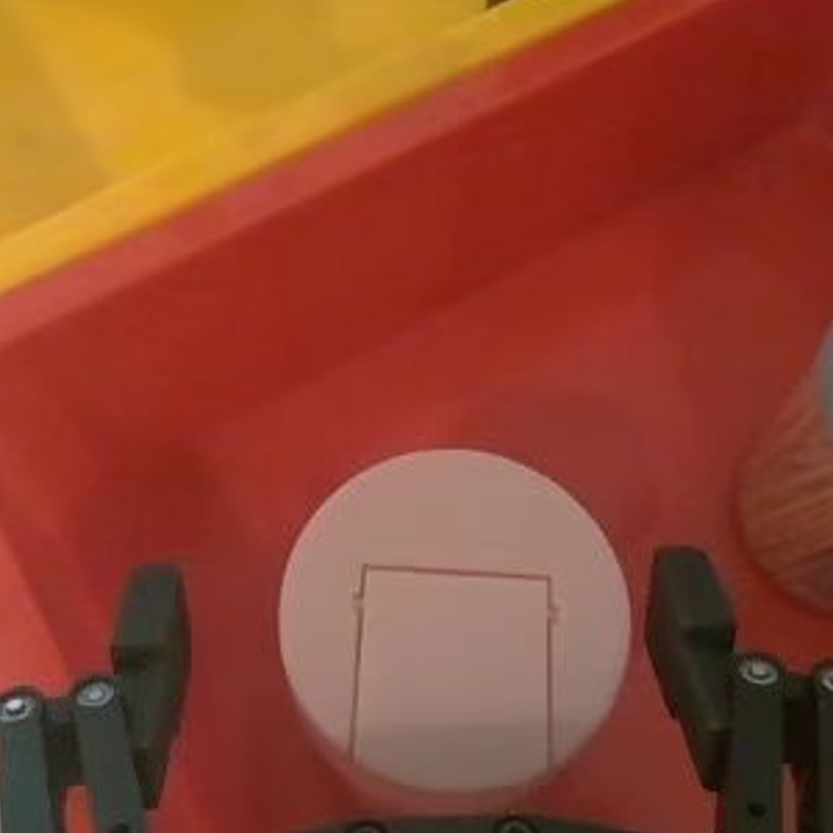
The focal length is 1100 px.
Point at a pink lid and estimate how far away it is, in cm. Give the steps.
Position in the image: (453, 587)
Edge pixels: (281, 623), (628, 623)
Size in pixels = 628 - 281 = 347 px
Physical size ~ 4.8 cm
Depth = focal length * physical size / size in pixels = 1100 * 4.8 / 347 = 15.2 cm
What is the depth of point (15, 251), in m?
0.20
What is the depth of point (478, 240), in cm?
24.6
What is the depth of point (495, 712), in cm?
14.5
